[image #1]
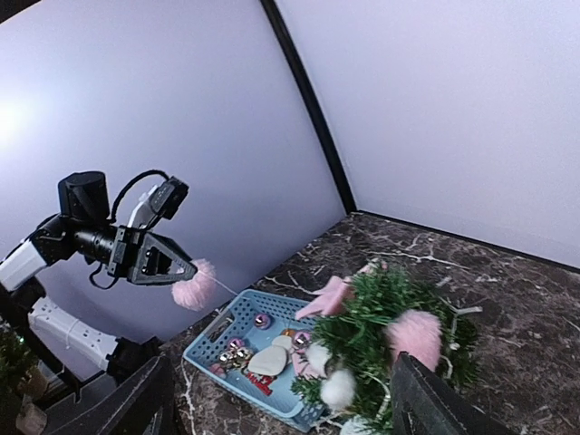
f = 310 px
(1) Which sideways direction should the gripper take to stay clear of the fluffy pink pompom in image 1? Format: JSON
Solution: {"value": "left"}
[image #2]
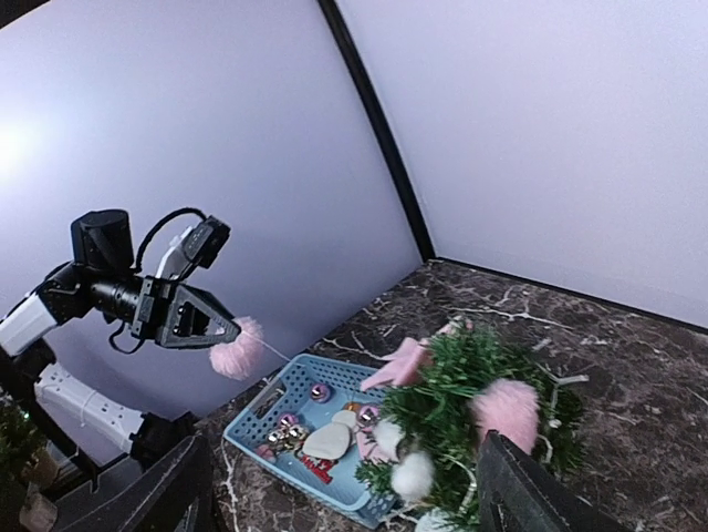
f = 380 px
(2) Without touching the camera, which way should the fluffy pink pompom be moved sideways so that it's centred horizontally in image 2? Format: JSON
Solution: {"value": "left"}
